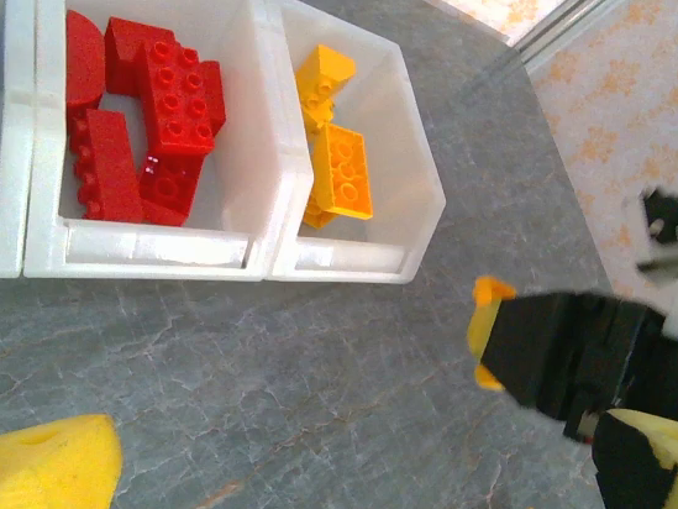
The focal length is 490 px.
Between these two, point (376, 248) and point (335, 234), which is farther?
point (335, 234)

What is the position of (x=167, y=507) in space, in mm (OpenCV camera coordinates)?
(-84, 124, 237)

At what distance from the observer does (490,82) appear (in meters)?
0.643

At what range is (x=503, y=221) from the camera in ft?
1.712

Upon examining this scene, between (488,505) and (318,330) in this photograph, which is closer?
(318,330)

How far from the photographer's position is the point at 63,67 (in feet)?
0.687

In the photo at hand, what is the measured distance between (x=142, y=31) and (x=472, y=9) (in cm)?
55.2

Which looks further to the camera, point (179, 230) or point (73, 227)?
point (179, 230)

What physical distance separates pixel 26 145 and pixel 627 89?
2.382ft

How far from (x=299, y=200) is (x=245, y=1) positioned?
13.6 cm

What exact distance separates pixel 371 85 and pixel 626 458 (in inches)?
13.44

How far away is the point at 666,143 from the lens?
61.6 cm

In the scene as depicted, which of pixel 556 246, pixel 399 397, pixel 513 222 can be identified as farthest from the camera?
pixel 556 246

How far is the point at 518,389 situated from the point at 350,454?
12.6 centimetres

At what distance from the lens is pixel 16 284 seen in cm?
23.7

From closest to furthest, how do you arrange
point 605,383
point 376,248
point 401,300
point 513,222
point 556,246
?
point 605,383
point 376,248
point 401,300
point 513,222
point 556,246

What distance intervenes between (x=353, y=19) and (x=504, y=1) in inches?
12.40

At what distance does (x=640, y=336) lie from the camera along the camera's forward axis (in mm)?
195

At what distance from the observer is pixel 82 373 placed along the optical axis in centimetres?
23.9

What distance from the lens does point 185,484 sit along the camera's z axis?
24.5cm

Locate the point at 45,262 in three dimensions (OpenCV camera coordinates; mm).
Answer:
(-129, 4, 215)

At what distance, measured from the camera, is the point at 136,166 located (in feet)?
0.954

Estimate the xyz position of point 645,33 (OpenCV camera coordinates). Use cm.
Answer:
(41.5, -29.9, 64.7)
